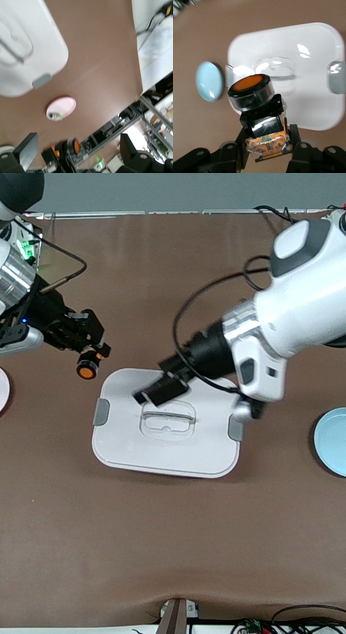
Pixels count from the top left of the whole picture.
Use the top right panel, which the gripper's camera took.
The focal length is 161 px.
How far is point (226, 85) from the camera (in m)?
0.717
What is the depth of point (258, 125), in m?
0.129
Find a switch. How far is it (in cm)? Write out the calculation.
Location: (250, 92)
Endpoints: (230, 101), (272, 84)
Size in the image = √((272 − 230)² + (101 − 84)²) = 45 px
True size ≈ 3.7 cm
Depth = focal length × true size ÷ size in the image = 161 × 3.7 ÷ 45 = 13.2 cm
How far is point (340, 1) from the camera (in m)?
0.461
